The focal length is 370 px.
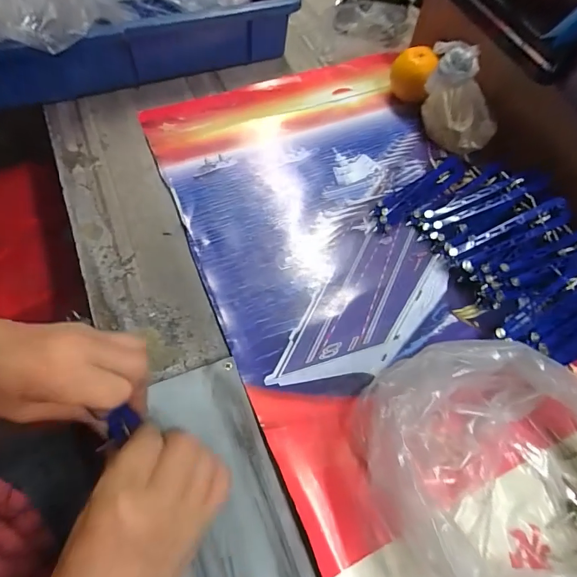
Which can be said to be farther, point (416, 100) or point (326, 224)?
point (416, 100)

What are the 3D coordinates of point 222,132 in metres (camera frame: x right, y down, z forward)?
(-0.078, -0.186, 0.445)

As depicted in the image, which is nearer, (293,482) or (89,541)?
(89,541)

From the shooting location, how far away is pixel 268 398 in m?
0.299

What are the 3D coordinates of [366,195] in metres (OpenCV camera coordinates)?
(0.086, -0.103, 0.411)

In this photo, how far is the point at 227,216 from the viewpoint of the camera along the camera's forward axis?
0.387 meters

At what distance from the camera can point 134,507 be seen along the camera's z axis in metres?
0.196

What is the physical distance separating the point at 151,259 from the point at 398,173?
286 mm

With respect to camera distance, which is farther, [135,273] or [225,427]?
[135,273]

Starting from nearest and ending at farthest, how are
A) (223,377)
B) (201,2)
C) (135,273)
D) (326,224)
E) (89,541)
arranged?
(89,541) → (223,377) → (135,273) → (326,224) → (201,2)

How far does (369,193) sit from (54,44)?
353 mm

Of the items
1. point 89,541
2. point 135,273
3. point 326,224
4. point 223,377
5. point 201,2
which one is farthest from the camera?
point 201,2

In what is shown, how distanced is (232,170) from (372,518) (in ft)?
1.165

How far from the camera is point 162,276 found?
35.2 centimetres

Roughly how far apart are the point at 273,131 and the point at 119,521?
408 mm

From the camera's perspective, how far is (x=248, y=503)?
259 mm

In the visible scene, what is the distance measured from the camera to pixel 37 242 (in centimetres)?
57.3

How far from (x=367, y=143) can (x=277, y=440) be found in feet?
1.148

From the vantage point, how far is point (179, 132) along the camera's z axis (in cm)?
44.2

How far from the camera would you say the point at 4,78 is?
408mm

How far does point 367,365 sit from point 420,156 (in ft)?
0.887

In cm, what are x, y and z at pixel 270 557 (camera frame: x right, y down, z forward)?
(-1.2, 17.8, 24.6)

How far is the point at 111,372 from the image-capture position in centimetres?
24.0
